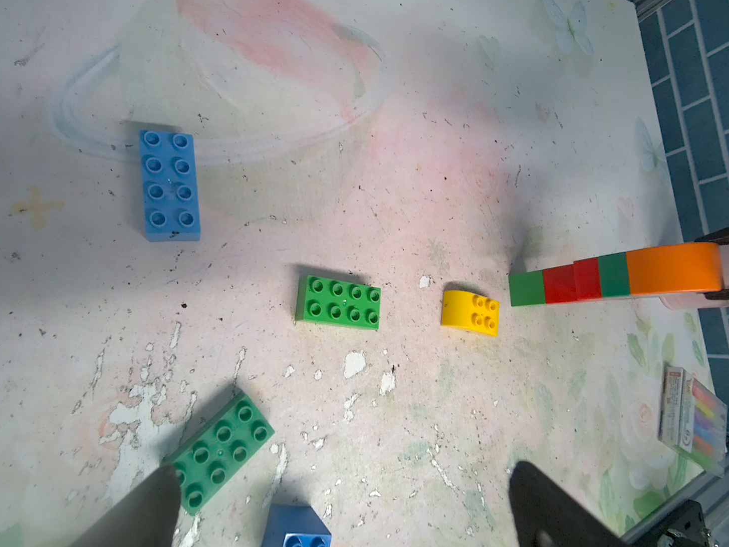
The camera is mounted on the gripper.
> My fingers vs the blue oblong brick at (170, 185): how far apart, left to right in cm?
left by 11.1 centimeters
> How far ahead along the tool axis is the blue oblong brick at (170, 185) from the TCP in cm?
15.5 centimeters
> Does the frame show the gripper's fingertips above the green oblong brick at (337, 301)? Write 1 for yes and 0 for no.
0
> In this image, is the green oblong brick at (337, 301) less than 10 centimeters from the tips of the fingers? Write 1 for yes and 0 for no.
0
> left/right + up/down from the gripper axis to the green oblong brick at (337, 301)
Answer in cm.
left by 0.5 centimeters, down by 4.2 centimeters
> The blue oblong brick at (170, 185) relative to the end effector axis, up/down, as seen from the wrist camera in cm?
up by 3.9 centimeters
